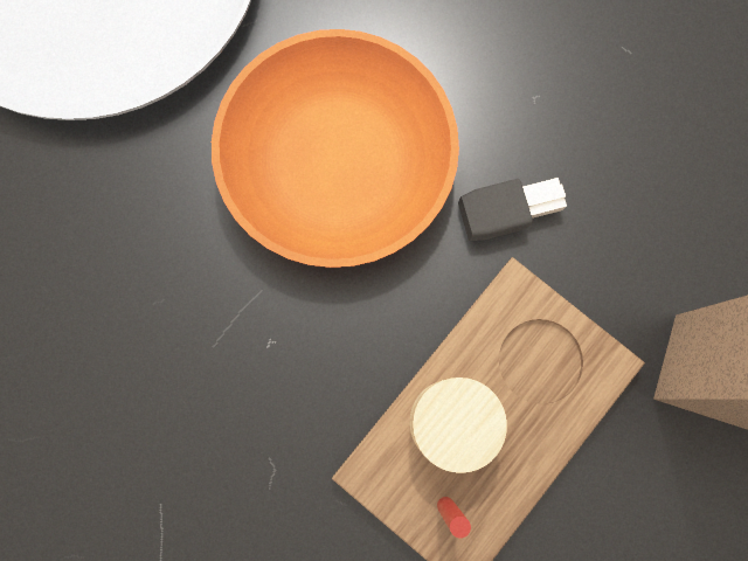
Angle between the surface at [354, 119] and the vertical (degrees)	90 deg
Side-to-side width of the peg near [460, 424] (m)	0.03 metres
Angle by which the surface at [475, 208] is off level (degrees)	7 deg
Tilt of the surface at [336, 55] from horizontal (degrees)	52 deg
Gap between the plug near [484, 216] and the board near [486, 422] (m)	0.01 metres
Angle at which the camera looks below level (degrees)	81 deg
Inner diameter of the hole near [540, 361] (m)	0.03 metres
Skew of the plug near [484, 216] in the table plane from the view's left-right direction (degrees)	15 deg
